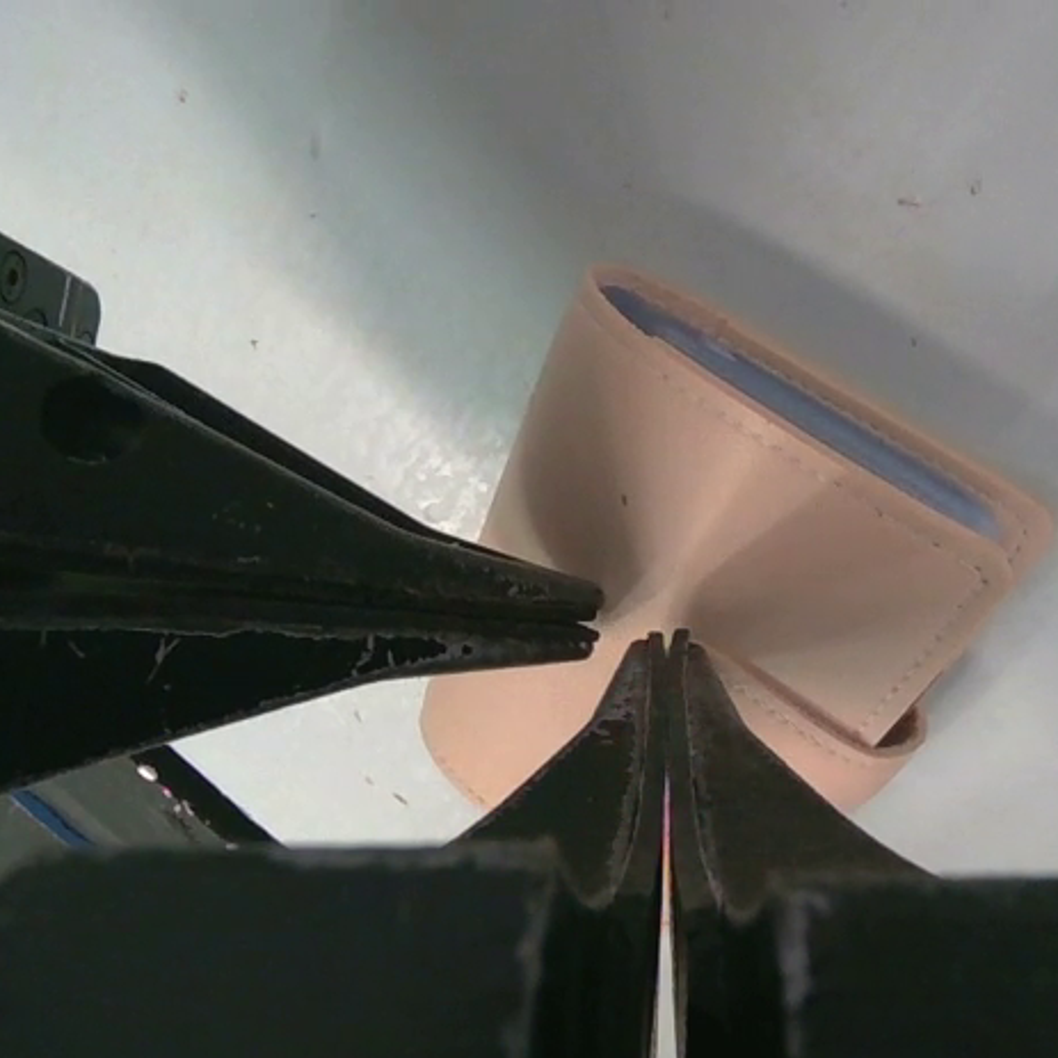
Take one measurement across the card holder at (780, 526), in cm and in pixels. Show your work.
Physical size ≈ 7.7 cm
Edge pixels: (497, 498), (921, 741)
Size in the image = sqrt((921 - 497)^2 + (741 - 498)^2) = 489 px
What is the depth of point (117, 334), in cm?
19.7
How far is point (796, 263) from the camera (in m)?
0.141
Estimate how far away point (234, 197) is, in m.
0.170
